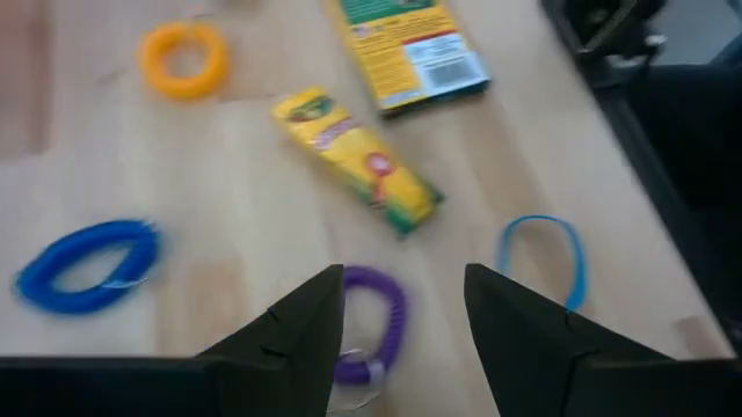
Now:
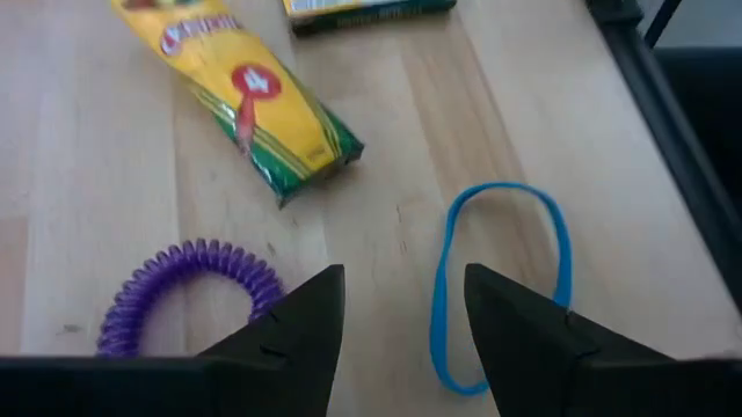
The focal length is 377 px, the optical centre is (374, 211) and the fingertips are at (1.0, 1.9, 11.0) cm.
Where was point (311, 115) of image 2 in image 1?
[415, 182]
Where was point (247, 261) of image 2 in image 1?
[379, 278]
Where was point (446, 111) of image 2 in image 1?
[492, 165]
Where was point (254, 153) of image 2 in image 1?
[384, 211]
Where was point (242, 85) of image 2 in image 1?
[372, 168]
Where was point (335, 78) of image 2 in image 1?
[415, 148]
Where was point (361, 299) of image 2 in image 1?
[454, 299]
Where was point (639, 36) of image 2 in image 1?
[621, 96]
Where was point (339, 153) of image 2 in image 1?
[432, 205]
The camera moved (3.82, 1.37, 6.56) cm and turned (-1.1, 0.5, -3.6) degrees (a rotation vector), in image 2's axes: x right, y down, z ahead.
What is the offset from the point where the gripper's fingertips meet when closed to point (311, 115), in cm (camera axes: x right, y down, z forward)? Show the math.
Same point in image 1: (415, 182)
Lens distortion: small
Corrected for the turn = (415, 182) rotated by (1.1, -0.5, 3.6) degrees = (414, 177)
Parallax in x = 414 − 311 = 103 px
Pixels from centre = 414 − 374 = 40 px
Depth = (focal length × move right − pixels from centre × move ahead) ÷ parallax = (377 × 3.82 − 40 × 6.56) ÷ 103 = (1440.14 − 262.4) ÷ 103 = 1177.74 ÷ 103 = 11.4 cm
Right of the camera = (x − centre x) × depth ÷ focal length = (311 − 374) × 11.4 ÷ 377 = -1.9 cm
Down from the camera = (y − centre y) × depth ÷ focal length = (115 − 211) × 11.4 ÷ 377 = -2.9 cm
Offset = (right, down, depth) − fingertips = (-1.9, -2.9, 11.4) − (1.0, 1.9, 11.0) = (-2.9, -4.8, 0.4) cm
Between the fingers? no
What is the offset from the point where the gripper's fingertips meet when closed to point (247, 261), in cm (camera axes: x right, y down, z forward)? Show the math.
Same point in image 1: (379, 278)
Lens distortion: small
Corrected for the turn = (379, 278) rotated by (1.1, -0.5, 3.6) degrees = (372, 271)
Parallax in x = 372 − 247 = 125 px
Pixels from centre = 372 − 374 = -2 px
Depth = (focal length × move right − pixels from centre × move ahead) ÷ parallax = (377 × 3.82 − (-2) × 6.56) ÷ 125 = (1440.14 − (-13.12)) ÷ 125 = 1453.26 ÷ 125 = 11.6 cm
Right of the camera = (x − centre x) × depth ÷ focal length = (247 − 374) × 11.6 ÷ 377 = -3.9 cm
Down from the camera = (y − centre y) × depth ÷ focal length = (261 − 211) × 11.6 ÷ 377 = 1.5 cm
Offset = (right, down, depth) − fingertips = (-3.9, 1.5, 11.6) − (1.0, 1.9, 11.0) = (-4.9, -0.4, 0.6) cm
Between the fingers? maybe
